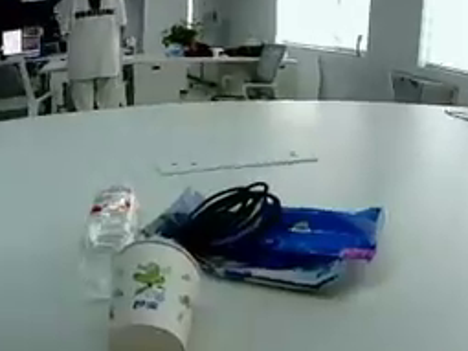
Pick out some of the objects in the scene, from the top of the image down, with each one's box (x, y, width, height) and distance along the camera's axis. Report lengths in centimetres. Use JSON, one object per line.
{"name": "green potted plant", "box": [162, 22, 38, 33], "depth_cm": 359.5}
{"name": "office chair", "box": [213, 44, 73, 57], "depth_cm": 326.9}
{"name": "office chair", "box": [391, 72, 68, 35], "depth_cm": 239.8}
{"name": "coiled black cable", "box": [173, 182, 108, 77], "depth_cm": 38.8}
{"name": "clear plastic bottle", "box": [81, 186, 58, 114], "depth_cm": 34.9}
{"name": "blue plastic package", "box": [145, 189, 239, 103], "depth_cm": 37.2}

